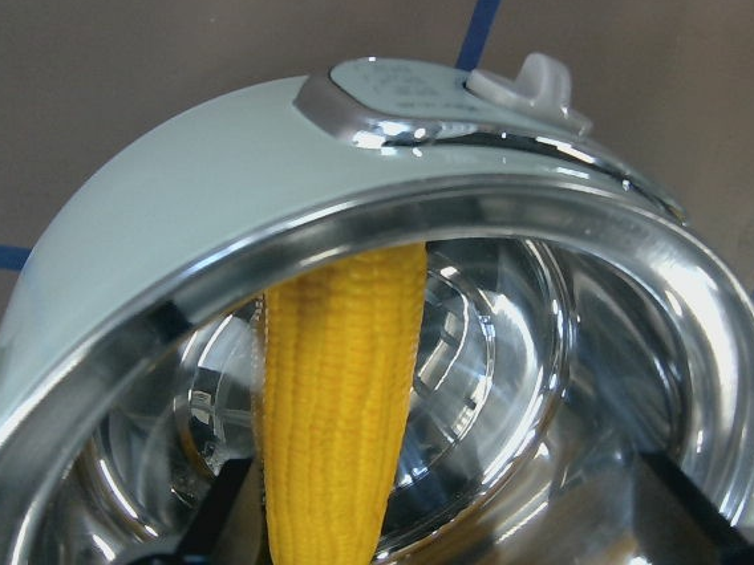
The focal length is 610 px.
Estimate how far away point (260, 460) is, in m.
0.212
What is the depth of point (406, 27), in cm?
24.6
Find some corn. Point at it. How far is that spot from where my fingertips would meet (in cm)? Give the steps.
Where the fingertips would meet: at (440, 469), depth ~ 16.0 cm
Corn: at (343, 322), depth ~ 17.6 cm
Forward = object depth - fingertip depth = 17.6 - 16.0 = 1.6 cm
Right of the fingertips ~ -2.7 cm
Down from the fingertips ~ -3.6 cm
Total distance = sqrt(forward**2 + right**2 + down**2) = sqrt(1.6**2 + (-2.7)**2 + (-3.6)**2) = 4.8 cm
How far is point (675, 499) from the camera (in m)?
0.122
